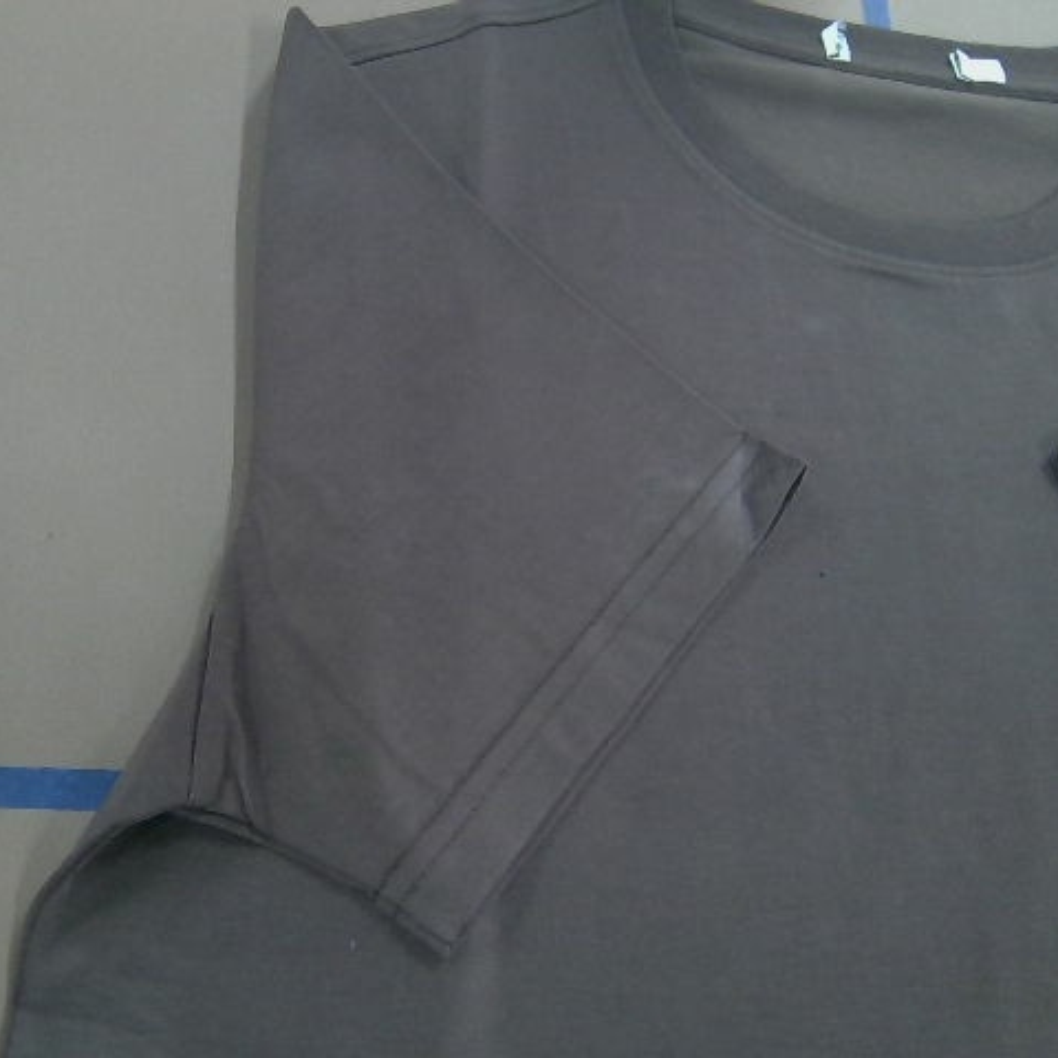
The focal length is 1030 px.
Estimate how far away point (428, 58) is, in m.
0.34
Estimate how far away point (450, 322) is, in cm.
31.1
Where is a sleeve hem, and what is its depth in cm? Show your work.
Location: (598, 688)
Opposite edges: (408, 927), (782, 450)
Span in the image = sqrt((782 - 408)^2 + (927 - 450)^2) = 606 px
True span: about 17.6 cm
Distance from the camera = focal length * true span / span in the image = 1030 * 17.6 / 606 = 29.9 cm
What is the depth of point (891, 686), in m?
0.29
